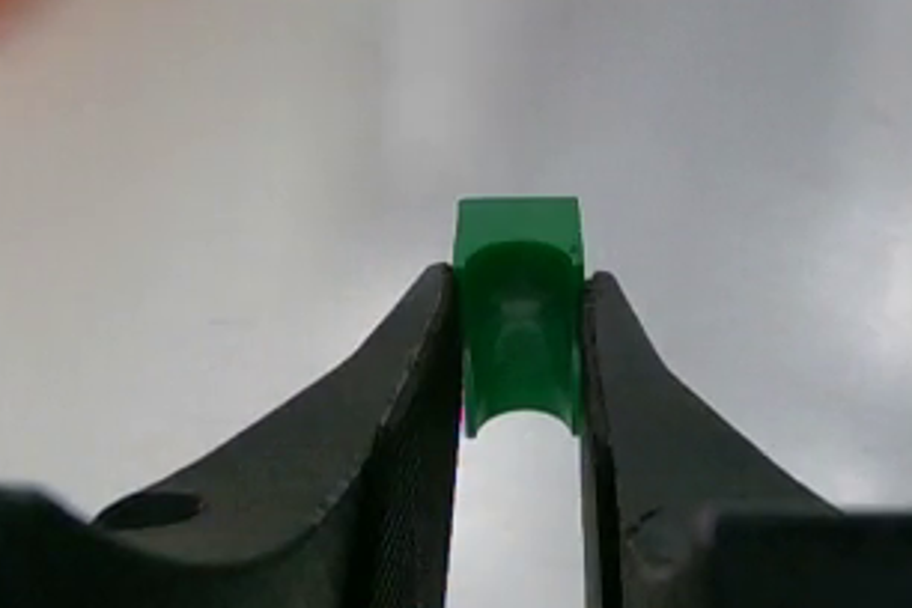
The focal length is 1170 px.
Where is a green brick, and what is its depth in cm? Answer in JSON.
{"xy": [520, 266], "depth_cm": 14.1}
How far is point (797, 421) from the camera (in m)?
0.311
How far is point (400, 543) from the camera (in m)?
0.087
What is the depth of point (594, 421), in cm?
9.8
